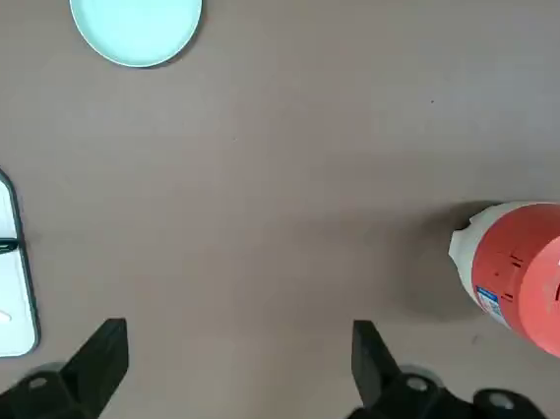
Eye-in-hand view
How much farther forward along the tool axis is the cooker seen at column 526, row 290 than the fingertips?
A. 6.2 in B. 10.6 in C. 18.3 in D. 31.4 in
B.
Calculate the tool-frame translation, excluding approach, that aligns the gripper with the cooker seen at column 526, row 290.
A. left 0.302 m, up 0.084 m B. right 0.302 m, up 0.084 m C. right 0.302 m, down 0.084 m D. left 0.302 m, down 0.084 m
C.
